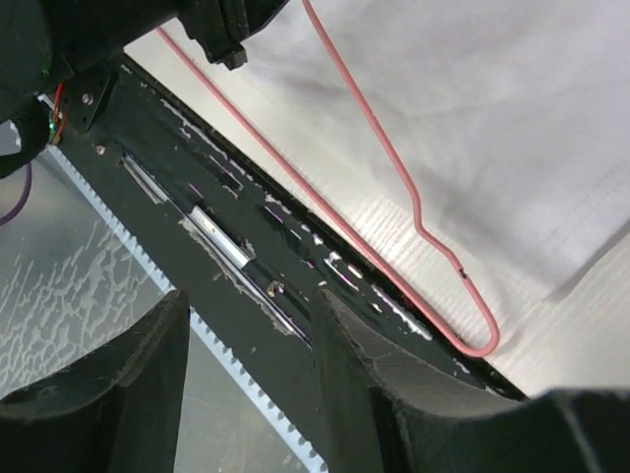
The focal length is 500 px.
Give me the depth of the spot at [380, 99].
32.0 centimetres
Depth estimate for the spot at [565, 200], please.
26.9 centimetres
Depth comparison between the spot at [191, 50] and the spot at [609, 193]: which is farther?
the spot at [191, 50]
depth of the spot at [149, 175]
42.6 centimetres
For this image, determine the depth of the spot at [523, 119].
28.0 centimetres
How far does the camera sit from the spot at [593, 286]?
26.3 centimetres
